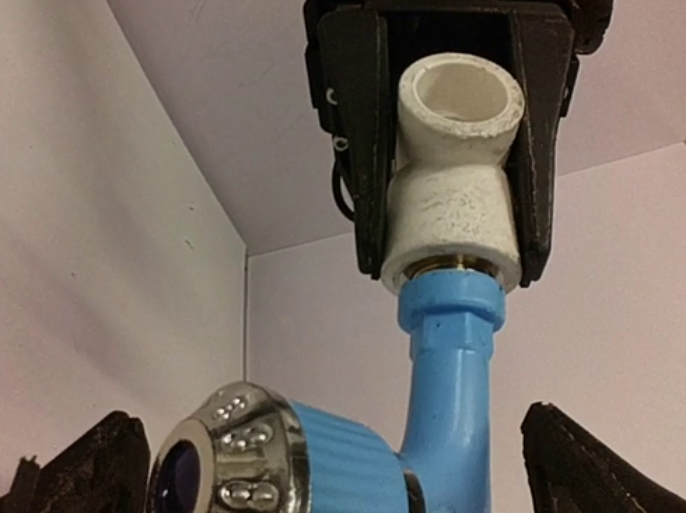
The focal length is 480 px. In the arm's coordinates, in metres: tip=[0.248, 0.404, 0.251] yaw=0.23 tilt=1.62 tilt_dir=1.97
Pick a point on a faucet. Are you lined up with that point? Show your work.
Faucet: pixel (452, 407)
Spot straight below the gripper: (342, 440)
Offset right in the picture: about -0.001 m
Offset up in the picture: about 0.001 m
Picture right, in the arm's axes = (cos(yaw), sin(yaw)) = (cos(0.23), sin(0.23)) = (0.974, 0.228)
Picture up, in the arm's axes = (-sin(yaw), cos(yaw)) = (-0.228, 0.974)
Move = offset right * picture right + offset up * picture up = -0.001 * (0.974, 0.228) + 0.001 * (-0.228, 0.974) = (-0.001, 0.001) m
Goal = tip + move = (0.248, 0.404) + (-0.001, 0.001) = (0.247, 0.405) m
Distance to move = sqrt((-0.001)^2 + 0.001^2) = 0.001 m
Lined up (within 0.02 m)? 0.001 < 0.02, so yes
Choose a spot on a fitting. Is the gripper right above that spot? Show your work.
Fitting: pixel (452, 199)
Spot straight below the gripper: (342, 440)
Offset right in the picture: about -0.036 m (measured parallel to the ground, though from here the point appears right of the landing spot)
Offset up in the picture: about 0.032 m
Picture right, in the arm's axes = (cos(yaw), sin(yaw)) = (cos(0.23), sin(0.23)) = (0.974, 0.228)
Picture up, in the arm's axes = (-sin(yaw), cos(yaw)) = (-0.228, 0.974)
Move = offset right * picture right + offset up * picture up = -0.036 * (0.974, 0.228) + 0.032 * (-0.228, 0.974) = (-0.042, 0.023) m
Goal = tip + move = (0.248, 0.404) + (-0.042, 0.023) = (0.206, 0.427) m
Distance to move = sqrt((-0.042)^2 + 0.023^2) = 0.048 m
Lined up (within 0.02 m)? 0.048 >= 0.02, so no
